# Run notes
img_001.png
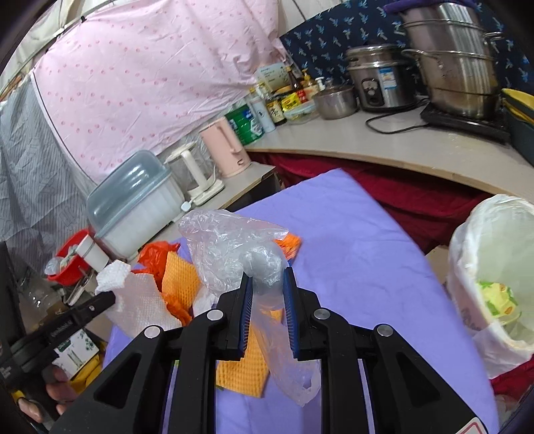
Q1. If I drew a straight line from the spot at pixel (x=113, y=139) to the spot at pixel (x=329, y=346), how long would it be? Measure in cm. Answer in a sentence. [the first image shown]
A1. distance from the spot at pixel (x=113, y=139) to the spot at pixel (x=329, y=346) is roughly 100.9 centimetres

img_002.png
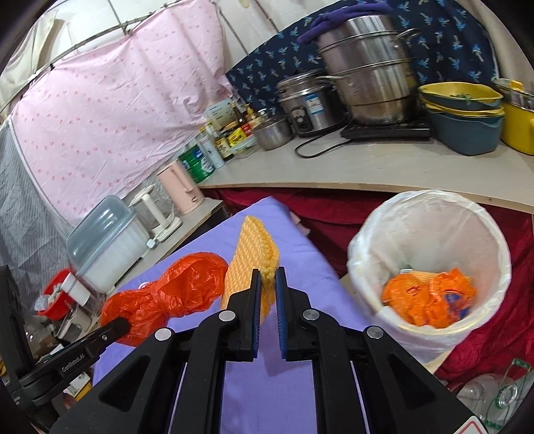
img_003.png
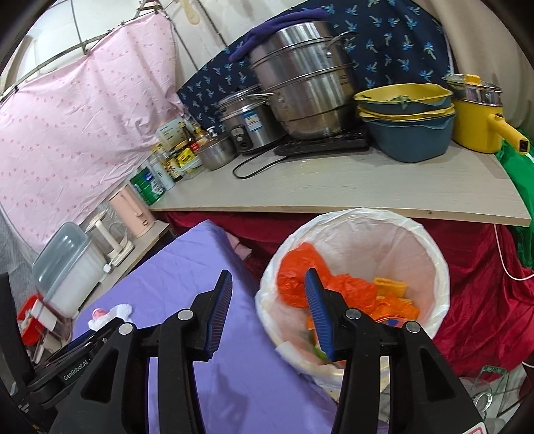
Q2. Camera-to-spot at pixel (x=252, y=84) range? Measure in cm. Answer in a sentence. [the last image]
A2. The spot at pixel (x=252, y=84) is at a depth of 82.4 centimetres.

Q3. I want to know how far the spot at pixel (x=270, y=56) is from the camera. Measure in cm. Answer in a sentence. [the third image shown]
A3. The estimated depth of the spot at pixel (x=270, y=56) from the camera is 37.5 centimetres.

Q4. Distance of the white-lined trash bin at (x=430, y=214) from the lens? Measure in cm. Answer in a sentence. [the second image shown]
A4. The depth of the white-lined trash bin at (x=430, y=214) is 29.2 centimetres.

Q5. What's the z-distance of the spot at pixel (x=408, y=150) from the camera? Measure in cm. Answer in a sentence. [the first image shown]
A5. Relative to the camera, the spot at pixel (x=408, y=150) sits at a depth of 36.3 centimetres.

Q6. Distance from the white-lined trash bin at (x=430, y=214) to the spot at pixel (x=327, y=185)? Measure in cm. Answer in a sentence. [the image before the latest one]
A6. Between the spot at pixel (x=327, y=185) and the white-lined trash bin at (x=430, y=214), the distance is 24.1 centimetres.

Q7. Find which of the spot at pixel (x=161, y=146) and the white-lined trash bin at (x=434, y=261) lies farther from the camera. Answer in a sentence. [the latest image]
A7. Of the spot at pixel (x=161, y=146) and the white-lined trash bin at (x=434, y=261), the more distant from the viewpoint is the spot at pixel (x=161, y=146).

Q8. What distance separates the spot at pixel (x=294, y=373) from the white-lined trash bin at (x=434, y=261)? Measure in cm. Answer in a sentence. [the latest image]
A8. The distance from the spot at pixel (x=294, y=373) to the white-lined trash bin at (x=434, y=261) is 22.3 centimetres.

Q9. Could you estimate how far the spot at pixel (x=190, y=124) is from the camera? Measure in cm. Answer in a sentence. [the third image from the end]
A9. The distance from the camera to the spot at pixel (x=190, y=124) is 84.9 centimetres.

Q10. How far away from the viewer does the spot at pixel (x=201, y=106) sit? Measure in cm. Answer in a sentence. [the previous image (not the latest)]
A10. The spot at pixel (x=201, y=106) lies at roughly 108.0 centimetres from the camera.

